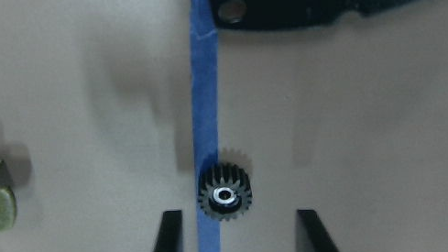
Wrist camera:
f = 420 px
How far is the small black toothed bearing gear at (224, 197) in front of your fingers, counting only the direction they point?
0.012 m
